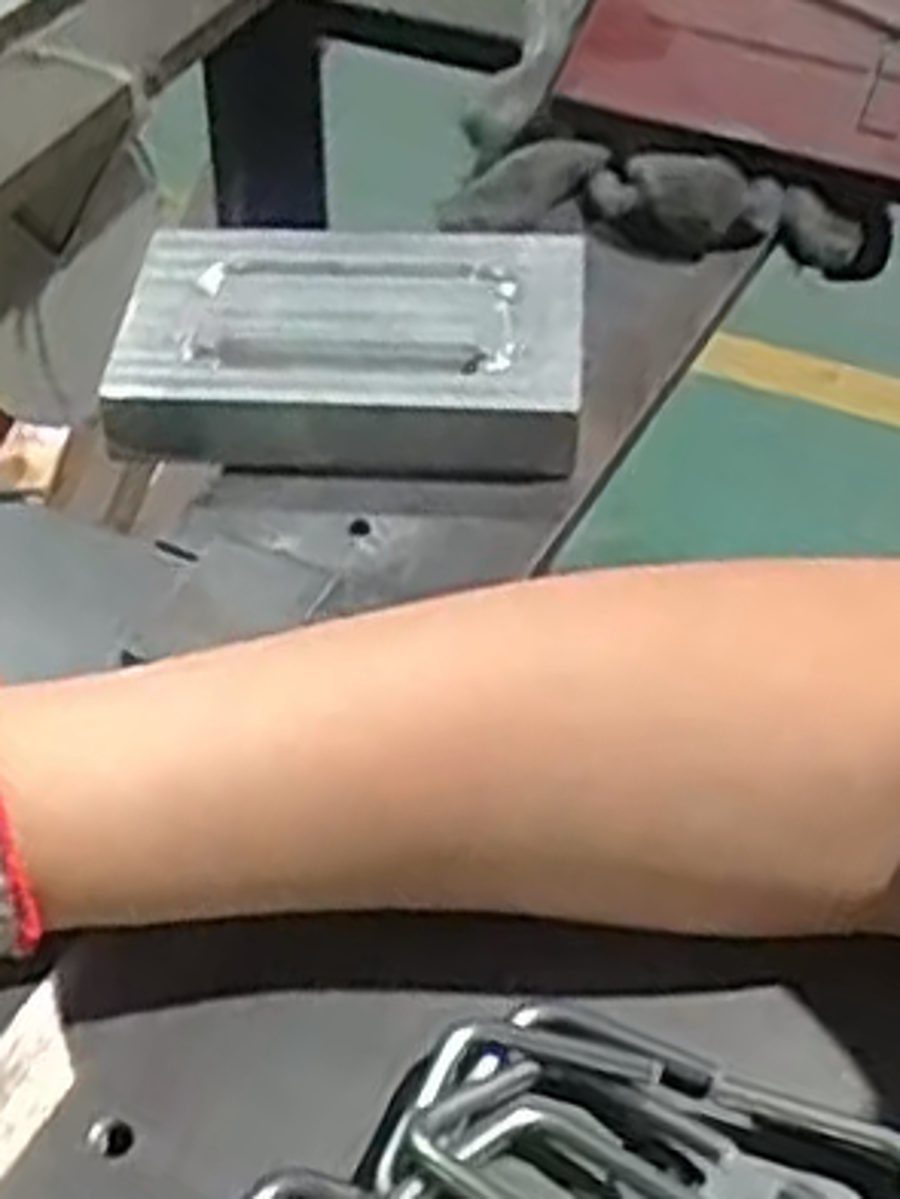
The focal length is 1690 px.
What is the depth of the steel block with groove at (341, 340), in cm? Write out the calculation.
Endpoints: (109, 352), (585, 361)
Real size: about 14.8 cm
Size in the image = sqrt((585 - 109)^2 + (361 - 352)^2) = 476 px
Distance from the camera = focal length * real size / size in the image = 1690 * 14.8 / 476 = 52.5 cm
